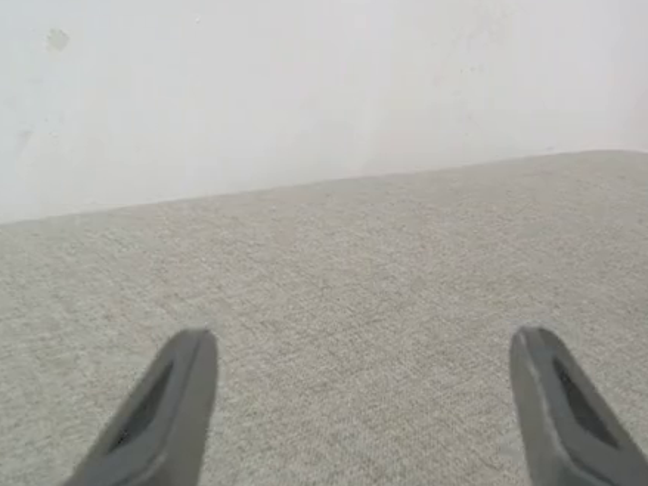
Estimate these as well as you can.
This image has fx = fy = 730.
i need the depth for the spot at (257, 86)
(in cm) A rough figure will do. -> The distance from the camera to the spot at (257, 86) is 46 cm.
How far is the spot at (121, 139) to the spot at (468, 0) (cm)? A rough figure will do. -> A straight line from the spot at (121, 139) to the spot at (468, 0) would be 27 cm long.
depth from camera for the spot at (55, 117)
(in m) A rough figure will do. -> The spot at (55, 117) has a depth from the camera of 0.39 m.
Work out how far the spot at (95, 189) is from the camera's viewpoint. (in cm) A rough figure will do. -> Seen from the camera, the spot at (95, 189) lies at a depth of 43 cm.
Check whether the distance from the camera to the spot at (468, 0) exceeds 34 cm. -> Yes.
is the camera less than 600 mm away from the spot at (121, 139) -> Yes.
